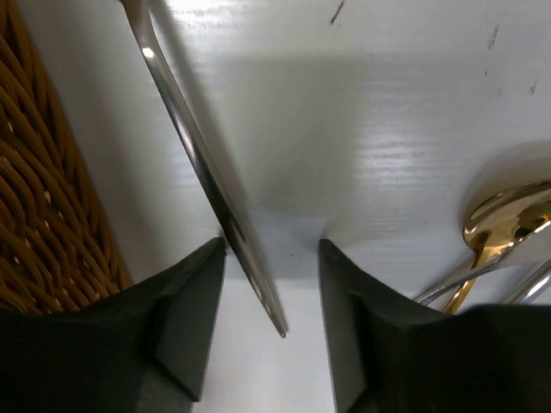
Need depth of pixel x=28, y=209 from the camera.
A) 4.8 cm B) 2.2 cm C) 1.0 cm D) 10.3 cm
D
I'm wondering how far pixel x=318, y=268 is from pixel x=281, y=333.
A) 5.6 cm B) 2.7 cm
A
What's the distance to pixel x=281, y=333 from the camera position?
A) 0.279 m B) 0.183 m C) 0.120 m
B
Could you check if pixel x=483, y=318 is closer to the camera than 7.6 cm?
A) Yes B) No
A
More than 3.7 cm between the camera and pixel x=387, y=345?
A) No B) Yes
B
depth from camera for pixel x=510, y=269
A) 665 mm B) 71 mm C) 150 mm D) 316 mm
C
